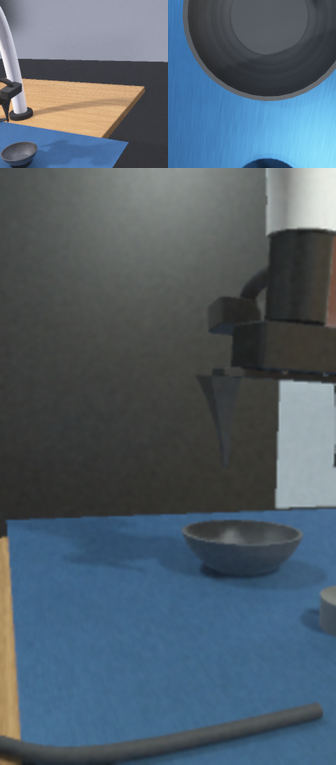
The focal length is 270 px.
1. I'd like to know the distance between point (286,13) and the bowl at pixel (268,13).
1.2 centimeters
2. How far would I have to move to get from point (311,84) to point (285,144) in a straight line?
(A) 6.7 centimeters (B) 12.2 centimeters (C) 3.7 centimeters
A
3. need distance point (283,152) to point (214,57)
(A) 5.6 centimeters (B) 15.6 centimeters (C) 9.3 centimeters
C
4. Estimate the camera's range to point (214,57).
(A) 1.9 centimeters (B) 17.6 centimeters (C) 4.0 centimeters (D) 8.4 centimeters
B
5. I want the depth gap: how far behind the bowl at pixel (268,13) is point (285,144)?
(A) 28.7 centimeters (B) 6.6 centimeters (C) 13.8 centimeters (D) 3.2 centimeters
D
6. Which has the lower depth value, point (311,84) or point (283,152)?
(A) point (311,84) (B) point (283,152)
A
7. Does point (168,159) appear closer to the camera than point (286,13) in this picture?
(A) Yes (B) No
B
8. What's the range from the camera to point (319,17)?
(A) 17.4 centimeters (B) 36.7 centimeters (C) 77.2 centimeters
A
